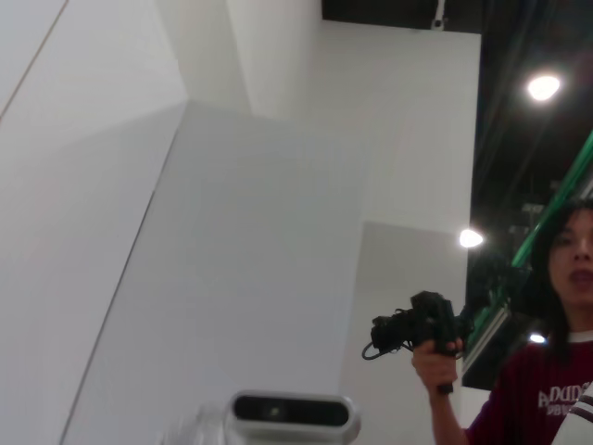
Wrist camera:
Q1. Tell me the distance between the camera and pixel (538, 193). Measure in cm. Just the number.
A1. 465.2

Q2. Can you tell how far the person at pixel (546, 372) is from the camera in cm? Just the number.
A2. 112.8

Q3. Estimate the true distance between the person at pixel (546, 372) and pixel (528, 127). Measure in cm. Just the number.
A3. 346.3

Q4. Determine the additional camera distance of pixel (440, 120) over pixel (320, 388). Measure in cm. Just the number.
A4. 158.3

Q5. How far off is pixel (199, 395) from pixel (63, 266) in cm? Just the number.
A5. 27.5

Q6. Could you estimate how far pixel (94, 280) is from the camera in cm? Just the number.
A6. 84.2

